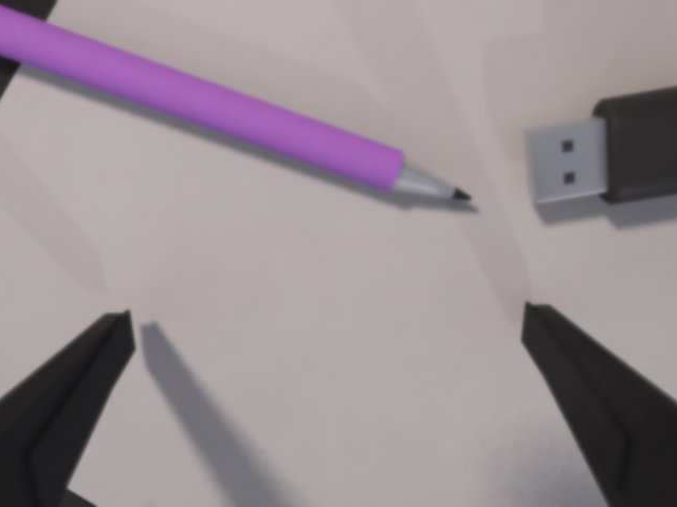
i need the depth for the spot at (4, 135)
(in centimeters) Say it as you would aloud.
Ten centimetres
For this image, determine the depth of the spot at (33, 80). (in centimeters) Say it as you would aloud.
Ten centimetres
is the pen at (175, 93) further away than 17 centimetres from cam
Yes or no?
No
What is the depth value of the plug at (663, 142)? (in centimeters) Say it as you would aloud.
Nine centimetres
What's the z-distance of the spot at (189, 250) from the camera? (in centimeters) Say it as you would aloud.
Eleven centimetres
